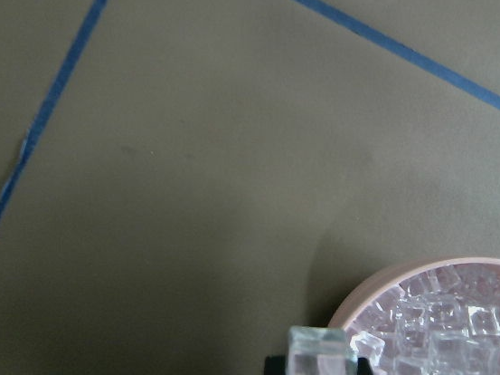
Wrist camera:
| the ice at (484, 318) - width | 22 mm |
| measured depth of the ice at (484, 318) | 299 mm |
